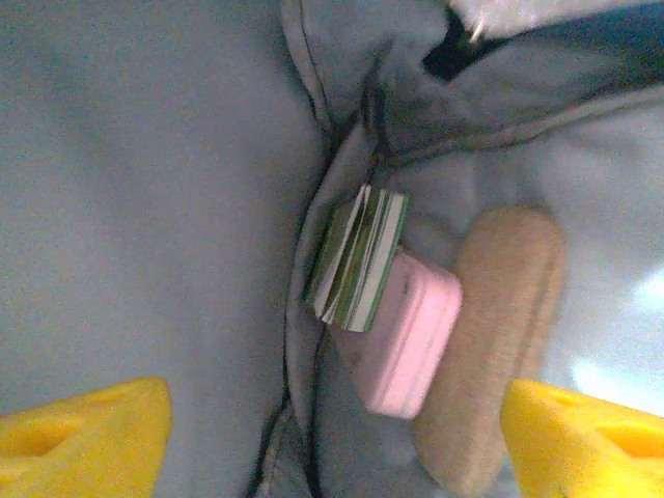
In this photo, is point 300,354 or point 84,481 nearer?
point 84,481

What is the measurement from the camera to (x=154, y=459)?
0.087 meters

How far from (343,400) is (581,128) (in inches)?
8.94

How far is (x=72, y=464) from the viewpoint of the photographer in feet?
0.199

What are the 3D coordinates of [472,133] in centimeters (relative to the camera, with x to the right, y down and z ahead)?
(8.9, -7.3, 26.4)

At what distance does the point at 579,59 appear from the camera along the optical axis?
0.719ft

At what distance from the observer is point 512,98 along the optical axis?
24.5 centimetres

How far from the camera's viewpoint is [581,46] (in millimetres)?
218

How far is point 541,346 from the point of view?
7.36 inches

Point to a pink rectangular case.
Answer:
(410, 337)

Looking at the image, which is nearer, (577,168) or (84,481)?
(84,481)

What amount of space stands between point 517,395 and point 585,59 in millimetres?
210

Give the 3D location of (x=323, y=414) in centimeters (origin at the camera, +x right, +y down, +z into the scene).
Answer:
(-1.0, 13.0, 31.2)

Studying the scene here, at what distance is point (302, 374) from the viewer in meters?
0.324

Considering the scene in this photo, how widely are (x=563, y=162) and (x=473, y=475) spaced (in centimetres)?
16.3

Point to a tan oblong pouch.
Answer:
[503, 342]

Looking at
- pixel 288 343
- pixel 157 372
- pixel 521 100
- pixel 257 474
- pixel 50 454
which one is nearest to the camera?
pixel 50 454

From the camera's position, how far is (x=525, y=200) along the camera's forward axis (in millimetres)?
218

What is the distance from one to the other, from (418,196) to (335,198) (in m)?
0.066
